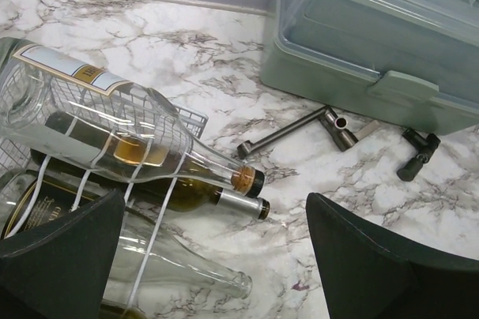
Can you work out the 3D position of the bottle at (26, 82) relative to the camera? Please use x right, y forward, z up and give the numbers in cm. -16.0, 24.2, 6.2
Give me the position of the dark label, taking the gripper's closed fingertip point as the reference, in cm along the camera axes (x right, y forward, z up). -16.3, 15.3, -1.7
